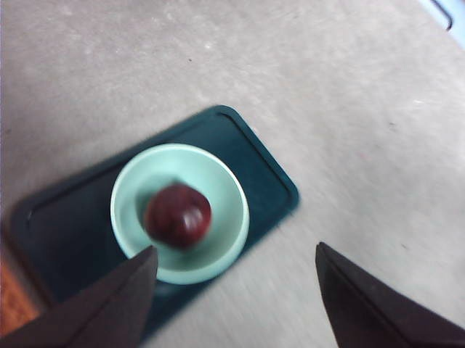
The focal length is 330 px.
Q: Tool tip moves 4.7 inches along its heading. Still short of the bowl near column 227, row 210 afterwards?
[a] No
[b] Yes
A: [b] Yes
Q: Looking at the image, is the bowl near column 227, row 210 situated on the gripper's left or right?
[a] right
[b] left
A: [b] left
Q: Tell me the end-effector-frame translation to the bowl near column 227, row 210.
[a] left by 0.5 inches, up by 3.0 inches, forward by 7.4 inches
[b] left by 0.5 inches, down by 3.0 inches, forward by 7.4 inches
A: [b] left by 0.5 inches, down by 3.0 inches, forward by 7.4 inches
